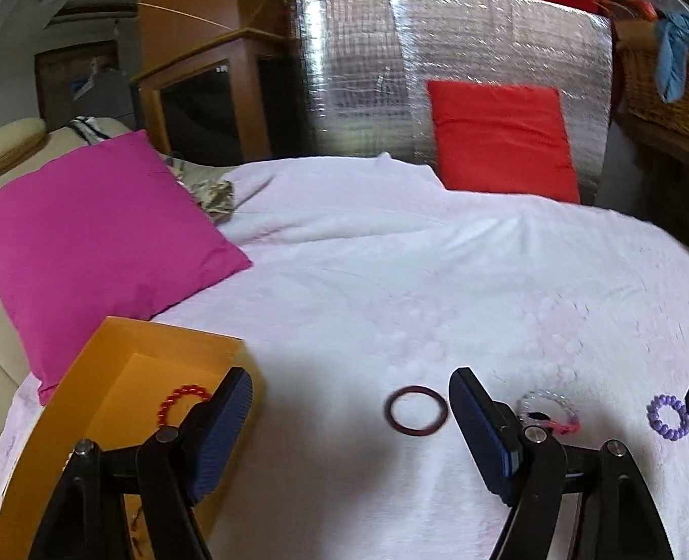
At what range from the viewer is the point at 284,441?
0.719ft

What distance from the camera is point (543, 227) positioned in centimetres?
46.4

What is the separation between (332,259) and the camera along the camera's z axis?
45.7cm

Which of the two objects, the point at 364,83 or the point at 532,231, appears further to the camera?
the point at 364,83

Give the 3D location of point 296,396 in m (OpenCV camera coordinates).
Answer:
(-0.042, 0.101, 0.256)

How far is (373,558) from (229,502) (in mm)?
111

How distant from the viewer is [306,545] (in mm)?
149

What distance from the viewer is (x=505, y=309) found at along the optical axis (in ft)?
1.022

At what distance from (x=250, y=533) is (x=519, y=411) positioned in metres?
0.230

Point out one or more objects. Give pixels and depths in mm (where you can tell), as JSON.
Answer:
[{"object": "orange box", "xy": [110, 378], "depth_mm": 270}, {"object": "dark red bangle", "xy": [417, 411]}, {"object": "purple bead bracelet", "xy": [668, 416]}, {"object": "wicker basket", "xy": [684, 94]}, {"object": "white bedspread", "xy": [400, 271], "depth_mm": 402}, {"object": "red cushion", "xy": [501, 139], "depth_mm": 670}]

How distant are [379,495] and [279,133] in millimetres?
926

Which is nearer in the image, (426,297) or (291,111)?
(426,297)

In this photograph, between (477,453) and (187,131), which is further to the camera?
(187,131)

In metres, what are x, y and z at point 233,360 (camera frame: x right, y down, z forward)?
(-0.081, 0.058, 0.210)

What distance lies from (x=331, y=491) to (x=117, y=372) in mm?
276

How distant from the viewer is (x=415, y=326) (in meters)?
0.313

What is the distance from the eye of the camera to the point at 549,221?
485 mm

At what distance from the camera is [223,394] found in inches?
3.60
